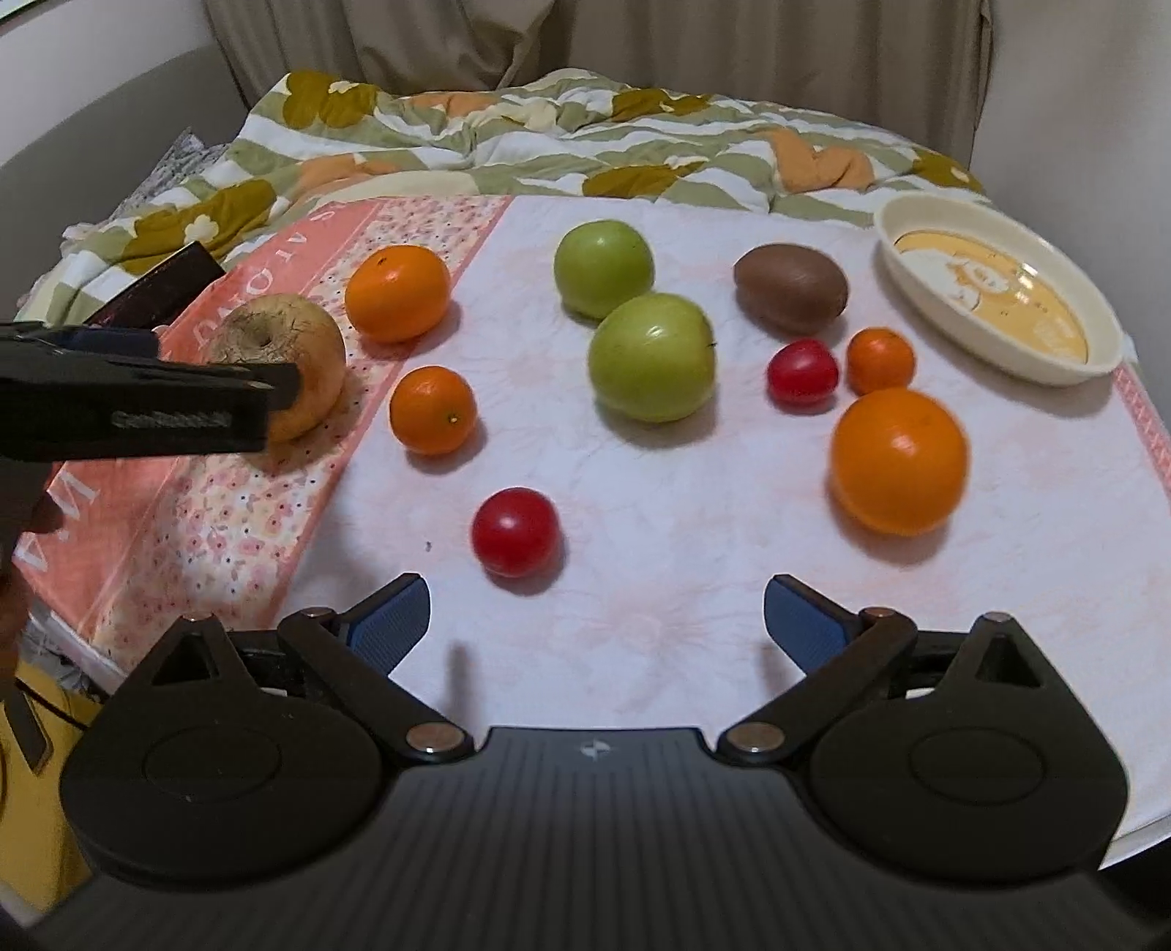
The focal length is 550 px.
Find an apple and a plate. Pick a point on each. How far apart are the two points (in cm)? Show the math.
Apple: pixel (652, 355), depth ≈ 20.6 cm
Plate: pixel (989, 282), depth ≈ 30.1 cm
Offset across the image ≈ 27.5 cm
Depth offset = 30.1 - 20.6 = 9.5 cm
Straight-line distance = √(offset across the image² + depth offset²) = √(27.5² + 9.5²) = 29.1 cm
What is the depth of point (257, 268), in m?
0.335
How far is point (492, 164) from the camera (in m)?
0.861
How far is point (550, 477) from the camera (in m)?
0.222
